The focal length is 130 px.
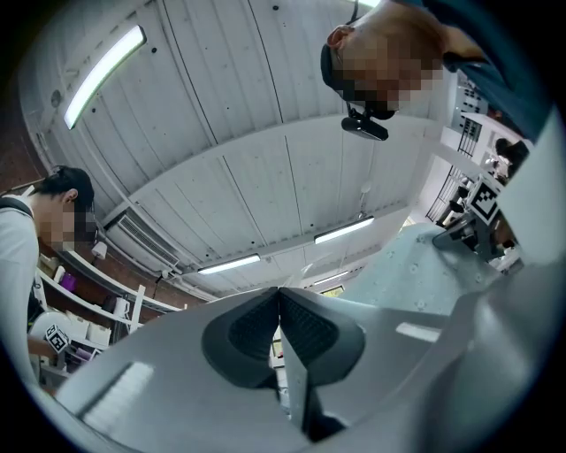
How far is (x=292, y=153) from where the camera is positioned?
1.485m

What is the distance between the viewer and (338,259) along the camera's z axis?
4.010 m

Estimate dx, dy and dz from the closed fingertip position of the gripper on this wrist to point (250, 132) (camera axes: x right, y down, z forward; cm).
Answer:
(-31.5, -102.8, 110.7)

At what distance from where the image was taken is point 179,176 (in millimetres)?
1356

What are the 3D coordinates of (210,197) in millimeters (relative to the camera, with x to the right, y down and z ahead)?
(-935, -371, 1670)

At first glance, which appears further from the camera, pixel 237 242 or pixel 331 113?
pixel 237 242

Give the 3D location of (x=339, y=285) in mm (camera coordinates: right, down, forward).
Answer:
(2672, 2732, 5451)

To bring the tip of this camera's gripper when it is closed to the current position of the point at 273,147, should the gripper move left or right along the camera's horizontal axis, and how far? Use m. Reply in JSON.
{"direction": "left", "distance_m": 0.081}

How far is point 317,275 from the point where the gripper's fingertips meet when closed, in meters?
4.336

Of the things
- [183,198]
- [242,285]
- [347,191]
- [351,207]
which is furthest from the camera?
[242,285]

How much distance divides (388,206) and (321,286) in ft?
14.515

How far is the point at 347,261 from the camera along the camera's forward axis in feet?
13.161

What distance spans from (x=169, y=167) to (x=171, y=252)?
5.354 feet

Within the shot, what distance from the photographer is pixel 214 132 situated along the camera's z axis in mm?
1132

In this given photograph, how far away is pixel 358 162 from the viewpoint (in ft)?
5.610

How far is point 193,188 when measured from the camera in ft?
4.988

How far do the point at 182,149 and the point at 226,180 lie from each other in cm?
63.3

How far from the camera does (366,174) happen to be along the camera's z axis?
6.220 feet

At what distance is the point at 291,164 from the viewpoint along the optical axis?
62.38 inches

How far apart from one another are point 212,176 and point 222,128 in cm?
57.4

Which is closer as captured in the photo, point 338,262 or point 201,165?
point 201,165

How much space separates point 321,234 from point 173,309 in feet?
9.790

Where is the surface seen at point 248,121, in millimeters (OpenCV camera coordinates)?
(-316, -1055, 1141)

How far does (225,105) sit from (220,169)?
701 mm

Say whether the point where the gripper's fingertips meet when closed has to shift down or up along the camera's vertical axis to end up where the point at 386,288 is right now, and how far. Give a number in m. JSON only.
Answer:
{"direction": "down", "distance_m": 0.102}

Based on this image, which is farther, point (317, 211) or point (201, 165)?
point (317, 211)

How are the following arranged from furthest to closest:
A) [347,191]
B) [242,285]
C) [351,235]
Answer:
1. [242,285]
2. [351,235]
3. [347,191]
